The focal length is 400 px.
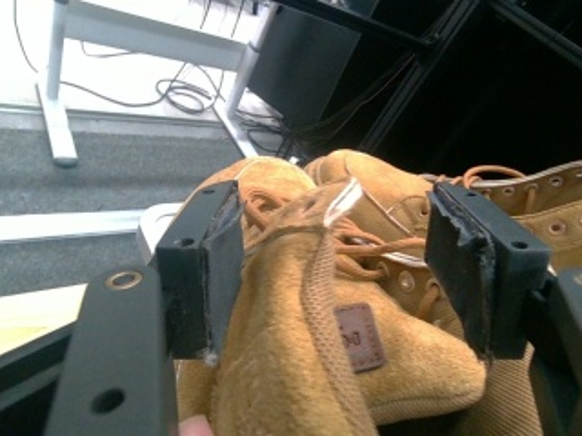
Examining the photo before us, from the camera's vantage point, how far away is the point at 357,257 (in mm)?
190

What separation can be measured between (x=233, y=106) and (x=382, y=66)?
0.724m

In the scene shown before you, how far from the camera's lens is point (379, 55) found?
5.130ft

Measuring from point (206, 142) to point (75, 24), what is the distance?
63.1cm

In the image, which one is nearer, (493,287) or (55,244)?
(493,287)

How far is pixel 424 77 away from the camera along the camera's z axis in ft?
4.510

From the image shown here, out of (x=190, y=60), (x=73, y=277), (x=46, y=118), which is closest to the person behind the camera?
(x=73, y=277)

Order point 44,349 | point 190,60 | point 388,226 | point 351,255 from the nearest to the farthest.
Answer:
point 44,349, point 351,255, point 388,226, point 190,60

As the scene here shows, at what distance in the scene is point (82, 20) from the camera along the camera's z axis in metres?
1.361

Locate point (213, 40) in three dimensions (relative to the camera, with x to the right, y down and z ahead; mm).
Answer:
(-322, -744, 1668)

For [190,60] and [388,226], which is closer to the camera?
[388,226]

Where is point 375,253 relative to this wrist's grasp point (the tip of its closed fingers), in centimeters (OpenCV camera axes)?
(3.0, 2.2, 7.8)

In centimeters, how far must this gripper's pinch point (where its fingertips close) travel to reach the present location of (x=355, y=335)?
5.2

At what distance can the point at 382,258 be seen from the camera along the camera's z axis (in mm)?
185

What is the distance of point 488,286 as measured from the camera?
79mm

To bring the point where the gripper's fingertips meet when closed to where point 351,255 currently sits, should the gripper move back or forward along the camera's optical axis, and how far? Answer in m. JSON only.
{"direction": "forward", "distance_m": 0.082}

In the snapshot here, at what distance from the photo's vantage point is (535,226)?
0.245 m

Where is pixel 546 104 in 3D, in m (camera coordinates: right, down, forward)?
(0.815, -0.363, 1.209)

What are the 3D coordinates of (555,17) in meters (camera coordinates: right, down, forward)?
(0.811, -0.616, 1.159)

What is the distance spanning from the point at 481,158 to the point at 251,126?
1.141 meters

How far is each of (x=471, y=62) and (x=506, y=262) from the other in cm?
151.9

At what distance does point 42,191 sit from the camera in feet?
3.993

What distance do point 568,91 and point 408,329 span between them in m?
1.369

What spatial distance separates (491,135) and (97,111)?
1.497m

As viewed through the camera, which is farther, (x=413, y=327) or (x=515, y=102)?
(x=515, y=102)

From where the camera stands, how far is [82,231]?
1.175 m

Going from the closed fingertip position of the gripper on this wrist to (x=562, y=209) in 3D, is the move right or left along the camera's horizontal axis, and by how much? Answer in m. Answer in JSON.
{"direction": "right", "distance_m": 0.159}
